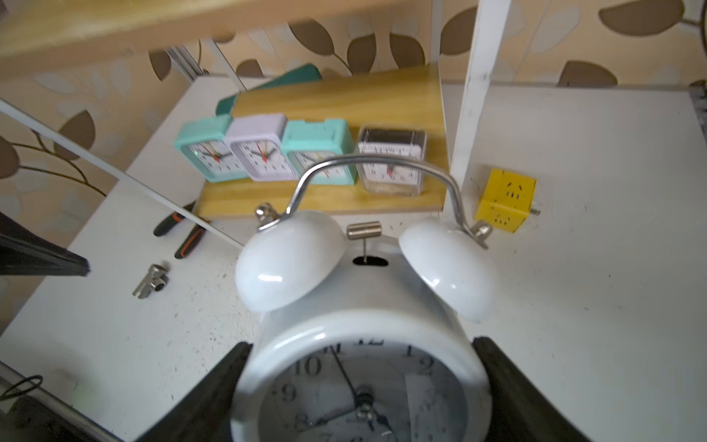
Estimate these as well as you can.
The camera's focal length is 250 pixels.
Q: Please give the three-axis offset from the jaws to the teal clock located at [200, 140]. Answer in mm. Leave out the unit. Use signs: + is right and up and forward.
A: -165, 40, 193
